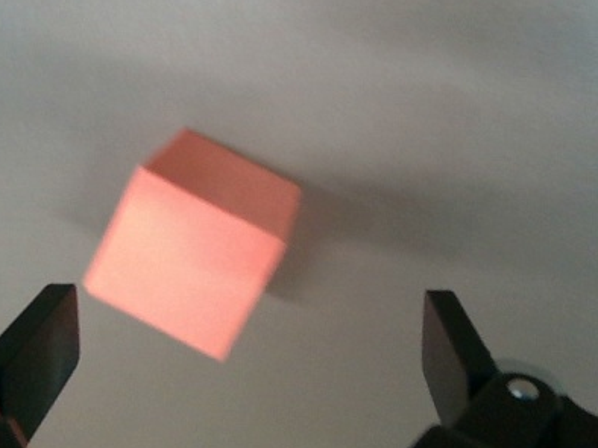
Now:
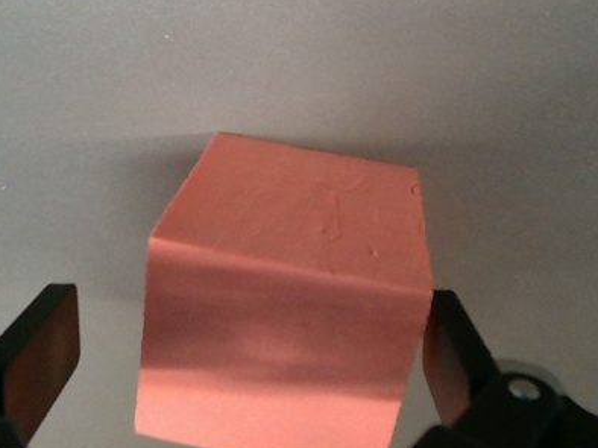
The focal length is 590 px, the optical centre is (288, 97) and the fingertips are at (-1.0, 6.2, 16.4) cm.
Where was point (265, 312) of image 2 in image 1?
[192, 226]
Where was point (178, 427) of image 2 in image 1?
[113, 288]
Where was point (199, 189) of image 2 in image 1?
[171, 153]
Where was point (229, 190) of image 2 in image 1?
[188, 160]
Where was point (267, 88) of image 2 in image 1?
[220, 110]
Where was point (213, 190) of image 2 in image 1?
[178, 156]
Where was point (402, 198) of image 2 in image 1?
[287, 198]
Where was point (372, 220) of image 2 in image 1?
[265, 201]
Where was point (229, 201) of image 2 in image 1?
[187, 165]
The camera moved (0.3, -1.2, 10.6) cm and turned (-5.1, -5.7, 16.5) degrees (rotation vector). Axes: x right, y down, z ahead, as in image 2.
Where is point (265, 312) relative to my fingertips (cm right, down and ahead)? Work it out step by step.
Match in image 1: (192, 226)
Lens distortion: small
Corrected for the turn = (192, 226) rotated by (5.1, 5.7, -16.5) degrees = (284, 185)
Shift in y = 185 - 312 = -127 px
Pixels from centre = 185 - 97 = 88 px
Depth = (focal length · move down - pixels from centre · move ahead) / shift = (590 · (-1.2) - 88 · 10.6) / (-127) = (-708 - 932.8) / (-127) = -1640.8 / (-127) = 12.9 cm
Right of the camera = (x - centre x) · depth / focal length = (265 - 288) · 12.9 / 590 = -0.5 cm
Down from the camera = (y - centre y) · depth / focal length = (312 - 97) · 12.9 / 590 = 4.7 cm
From the fingertips = (right, down, depth) - fingertips = (-0.5, 4.7, 12.9) - (-1.0, 6.2, 16.4) = (0.5, -1.5, -3.5) cm
Between the fingers? maybe
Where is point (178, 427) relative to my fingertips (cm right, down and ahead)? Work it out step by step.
Match in image 1: (113, 288)
Lens distortion: small
Corrected for the turn = (113, 288) rotated by (5.1, 5.7, -16.5) degrees = (229, 260)
Shift in y = 260 - 427 = -167 px
Pixels from centre = 260 - 97 = 163 px
Depth = (focal length · move down - pixels from centre · move ahead) / shift = (590 · (-1.2) - 163 · 10.6) / (-167) = (-708 - 1727.8) / (-167) = -2435.8 / (-167) = 14.6 cm
Right of the camera = (x - centre x) · depth / focal length = (178 - 288) · 14.6 / 590 = -2.7 cm
Down from the camera = (y - centre y) · depth / focal length = (427 - 97) · 14.6 / 590 = 8.2 cm
From the fingertips = (right, down, depth) - fingertips = (-2.7, 8.2, 14.6) - (-1.0, 6.2, 16.4) = (-1.7, 2.0, -1.8) cm
Between the fingers? no
